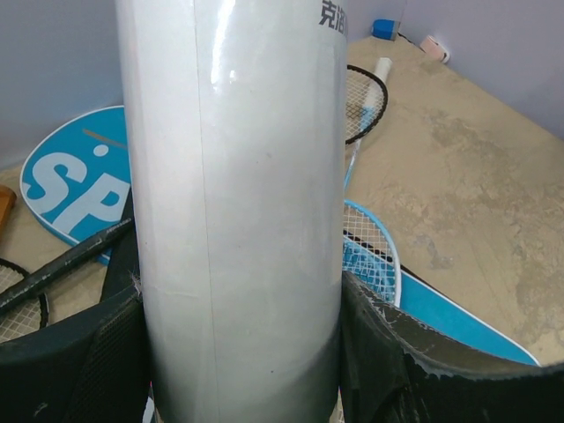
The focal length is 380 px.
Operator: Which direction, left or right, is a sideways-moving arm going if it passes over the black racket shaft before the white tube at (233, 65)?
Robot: right
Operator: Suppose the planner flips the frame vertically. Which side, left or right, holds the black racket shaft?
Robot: left
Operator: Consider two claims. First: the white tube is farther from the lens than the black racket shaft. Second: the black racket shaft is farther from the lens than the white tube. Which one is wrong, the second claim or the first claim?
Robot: the first claim
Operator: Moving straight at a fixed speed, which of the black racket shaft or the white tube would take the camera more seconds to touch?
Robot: the black racket shaft
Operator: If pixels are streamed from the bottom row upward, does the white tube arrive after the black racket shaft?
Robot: yes
